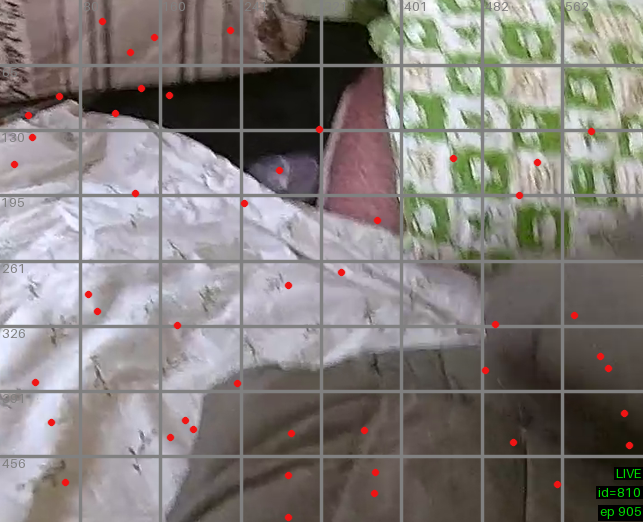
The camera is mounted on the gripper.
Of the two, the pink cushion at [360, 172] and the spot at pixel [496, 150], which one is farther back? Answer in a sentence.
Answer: The pink cushion at [360, 172] is further away.
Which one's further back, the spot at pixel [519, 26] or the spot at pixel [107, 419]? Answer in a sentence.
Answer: The spot at pixel [519, 26] lies farther out.
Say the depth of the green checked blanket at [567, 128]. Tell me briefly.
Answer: Around 40 centimetres.
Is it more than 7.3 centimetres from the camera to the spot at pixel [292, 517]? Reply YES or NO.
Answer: YES
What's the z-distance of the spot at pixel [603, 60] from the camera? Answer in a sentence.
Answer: The spot at pixel [603, 60] sits about 40 centimetres away.
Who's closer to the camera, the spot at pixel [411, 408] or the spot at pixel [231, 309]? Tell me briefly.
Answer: The spot at pixel [411, 408], it seems.
